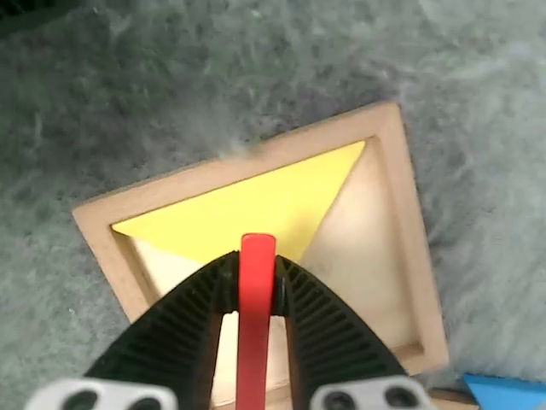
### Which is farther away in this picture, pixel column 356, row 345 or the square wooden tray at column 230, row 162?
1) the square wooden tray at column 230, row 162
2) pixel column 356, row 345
1) the square wooden tray at column 230, row 162

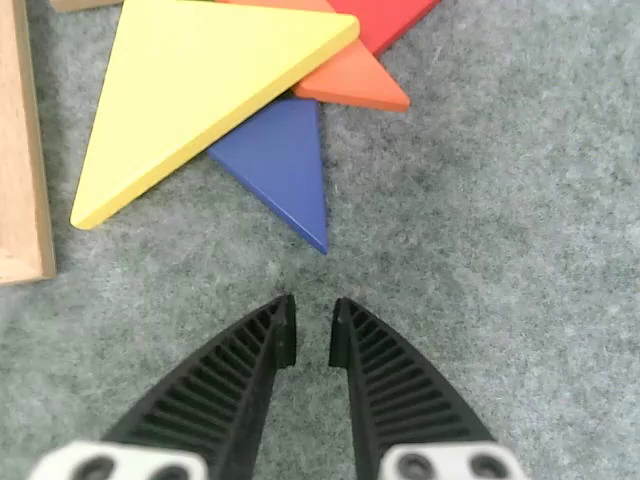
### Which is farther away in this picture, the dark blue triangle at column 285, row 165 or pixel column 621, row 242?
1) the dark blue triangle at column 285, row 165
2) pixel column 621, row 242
2) pixel column 621, row 242

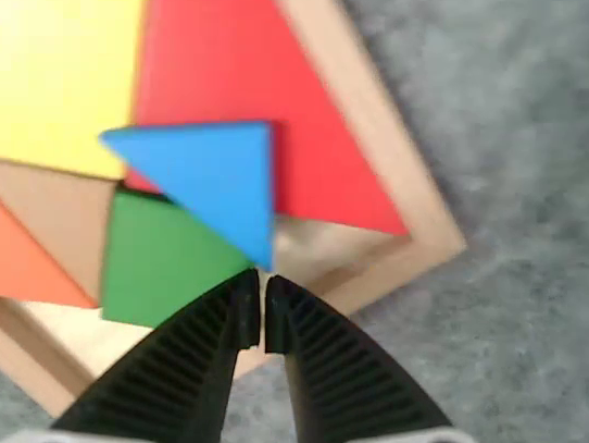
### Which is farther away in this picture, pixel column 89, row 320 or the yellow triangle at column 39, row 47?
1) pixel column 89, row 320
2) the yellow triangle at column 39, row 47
1) pixel column 89, row 320

